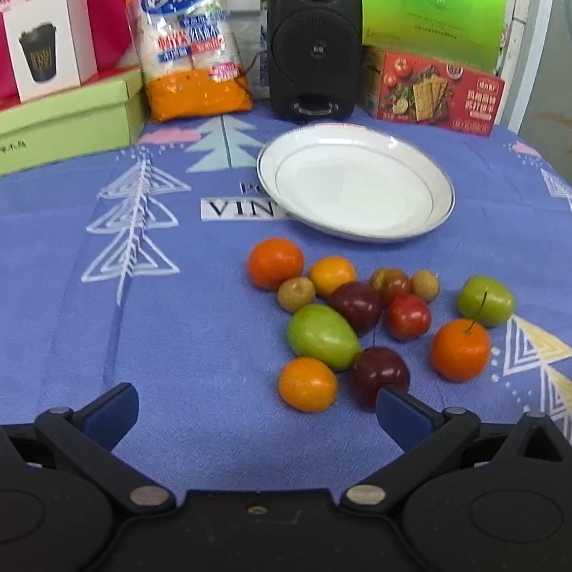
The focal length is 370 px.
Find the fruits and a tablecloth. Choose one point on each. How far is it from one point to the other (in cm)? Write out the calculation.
Fruits: pixel (372, 319), depth ~ 22.9 cm
Tablecloth: pixel (52, 309), depth ~ 24.9 cm
Offset in the image plane ~ 23.1 cm
Depth offset = 24.9 - 22.9 = 2.0 cm
Distance = sqrt(offset in the image plane**2 + depth offset**2) = sqrt(23.1**2 + 2.0**2) = 23.2 cm
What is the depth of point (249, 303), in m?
0.26
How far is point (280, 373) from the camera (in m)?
0.22
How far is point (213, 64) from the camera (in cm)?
41.7
